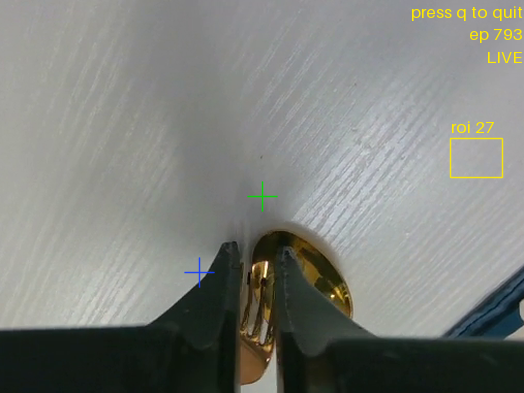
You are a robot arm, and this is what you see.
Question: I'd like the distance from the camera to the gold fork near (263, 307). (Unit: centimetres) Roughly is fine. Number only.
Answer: 15

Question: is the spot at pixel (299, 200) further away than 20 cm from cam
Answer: no

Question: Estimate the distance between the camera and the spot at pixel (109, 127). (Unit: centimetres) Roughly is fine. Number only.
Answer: 12

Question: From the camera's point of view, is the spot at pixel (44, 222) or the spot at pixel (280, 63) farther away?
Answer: spot at pixel (44, 222)

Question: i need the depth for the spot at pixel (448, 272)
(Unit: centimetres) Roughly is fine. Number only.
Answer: 16

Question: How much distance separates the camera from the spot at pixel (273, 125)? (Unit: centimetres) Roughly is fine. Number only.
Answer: 13

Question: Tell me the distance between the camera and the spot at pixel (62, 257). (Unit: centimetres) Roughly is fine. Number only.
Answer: 15

